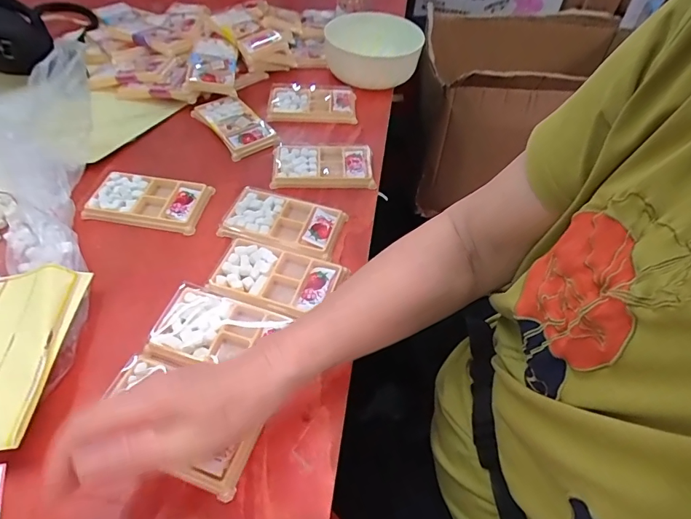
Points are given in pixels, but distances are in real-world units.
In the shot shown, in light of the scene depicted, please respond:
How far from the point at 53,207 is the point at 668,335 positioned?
0.551m

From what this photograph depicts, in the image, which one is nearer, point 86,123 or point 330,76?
point 86,123

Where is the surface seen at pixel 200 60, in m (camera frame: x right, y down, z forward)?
(-0.225, -0.310, 0.667)

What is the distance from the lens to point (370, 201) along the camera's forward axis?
0.558 m

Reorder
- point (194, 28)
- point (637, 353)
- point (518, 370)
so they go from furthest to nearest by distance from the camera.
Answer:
point (194, 28)
point (518, 370)
point (637, 353)

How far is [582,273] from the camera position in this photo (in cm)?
24.7

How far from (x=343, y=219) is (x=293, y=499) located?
0.993 feet

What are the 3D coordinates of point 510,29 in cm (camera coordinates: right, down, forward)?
(41.7, -58.3, 108.9)

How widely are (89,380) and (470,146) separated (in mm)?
811

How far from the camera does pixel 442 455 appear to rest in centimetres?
41.2

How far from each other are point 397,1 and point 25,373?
4.194 feet

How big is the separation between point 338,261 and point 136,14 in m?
0.703

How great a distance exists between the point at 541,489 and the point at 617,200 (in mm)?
191

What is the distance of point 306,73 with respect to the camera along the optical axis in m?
0.750

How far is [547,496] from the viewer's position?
27.7cm

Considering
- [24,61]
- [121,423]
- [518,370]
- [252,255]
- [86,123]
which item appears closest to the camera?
[121,423]

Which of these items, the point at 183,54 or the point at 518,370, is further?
the point at 183,54

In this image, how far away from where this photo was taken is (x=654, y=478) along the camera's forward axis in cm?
20.2

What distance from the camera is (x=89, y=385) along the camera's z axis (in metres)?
0.397

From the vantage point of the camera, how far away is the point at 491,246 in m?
0.355

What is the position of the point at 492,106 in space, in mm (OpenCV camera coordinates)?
(293, -304, 855)

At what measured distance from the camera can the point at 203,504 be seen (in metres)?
0.331

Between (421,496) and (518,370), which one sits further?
(421,496)
